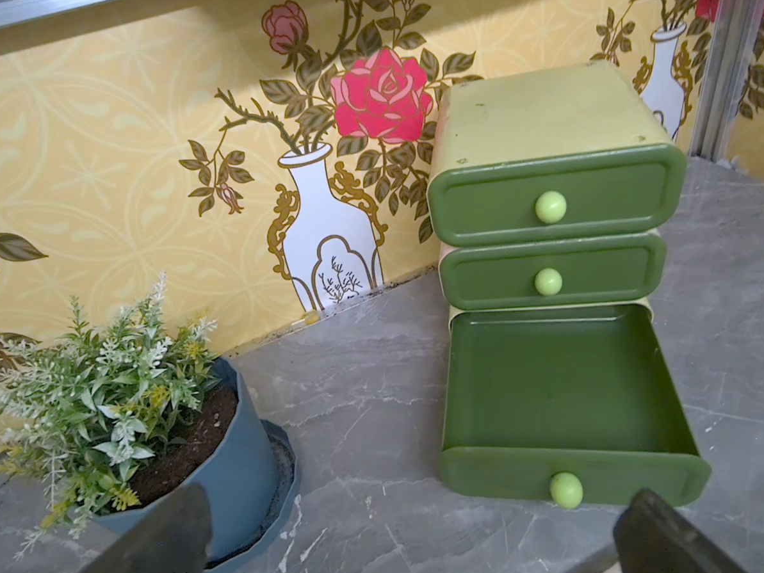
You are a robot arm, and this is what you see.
To reach the green drawer at (609, 268), the hand has to go right.
The off-center distance of the potted plant from the gripper centerline is 181 mm left.
Straight-line range from the fingertips to the round light green knob at (549, 207): 283 mm.
